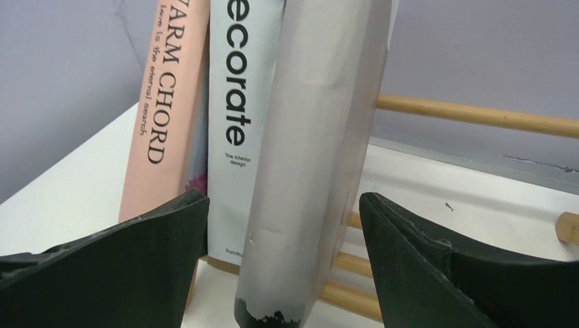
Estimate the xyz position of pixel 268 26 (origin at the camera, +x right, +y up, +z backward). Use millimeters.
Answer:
(-9, 63, -136)

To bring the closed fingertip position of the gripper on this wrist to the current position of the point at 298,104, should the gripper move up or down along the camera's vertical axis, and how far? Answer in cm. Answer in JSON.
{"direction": "up", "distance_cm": 4.2}

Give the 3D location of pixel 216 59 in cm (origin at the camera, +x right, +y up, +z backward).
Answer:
(-3.6, 5.2, -15.0)

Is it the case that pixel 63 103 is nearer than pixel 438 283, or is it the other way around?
pixel 438 283

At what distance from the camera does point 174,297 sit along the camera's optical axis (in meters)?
0.108

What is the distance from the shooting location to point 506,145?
1.218ft

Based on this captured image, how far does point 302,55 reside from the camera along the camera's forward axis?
119 millimetres

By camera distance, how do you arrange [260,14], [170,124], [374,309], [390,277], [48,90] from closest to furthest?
[390,277], [260,14], [170,124], [374,309], [48,90]

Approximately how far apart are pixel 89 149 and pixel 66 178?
0.197ft

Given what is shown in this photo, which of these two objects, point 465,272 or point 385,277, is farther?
point 385,277

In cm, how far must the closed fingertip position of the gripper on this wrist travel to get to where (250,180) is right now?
2.1

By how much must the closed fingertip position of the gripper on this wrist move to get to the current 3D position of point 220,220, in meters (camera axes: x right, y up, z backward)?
(-0.038, -0.016, -0.027)

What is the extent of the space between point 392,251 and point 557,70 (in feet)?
1.066

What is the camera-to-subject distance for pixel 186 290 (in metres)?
0.121

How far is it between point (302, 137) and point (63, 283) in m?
0.087

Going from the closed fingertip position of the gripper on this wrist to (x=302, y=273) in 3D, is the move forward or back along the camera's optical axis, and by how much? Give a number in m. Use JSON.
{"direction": "back", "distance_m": 0.028}

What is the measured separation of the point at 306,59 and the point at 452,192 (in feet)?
1.028

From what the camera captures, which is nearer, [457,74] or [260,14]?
[260,14]

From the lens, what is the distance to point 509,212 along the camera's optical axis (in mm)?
329

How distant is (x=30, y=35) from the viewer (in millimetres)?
406

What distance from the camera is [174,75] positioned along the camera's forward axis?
15.6 centimetres

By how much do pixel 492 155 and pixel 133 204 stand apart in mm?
417

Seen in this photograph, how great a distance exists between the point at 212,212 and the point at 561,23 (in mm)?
349

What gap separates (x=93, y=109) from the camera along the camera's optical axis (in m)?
0.517

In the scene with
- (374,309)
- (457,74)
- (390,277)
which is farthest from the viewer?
(457,74)

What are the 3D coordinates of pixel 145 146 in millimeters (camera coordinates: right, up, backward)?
(-78, 9, -161)

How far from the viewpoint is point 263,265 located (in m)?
0.120
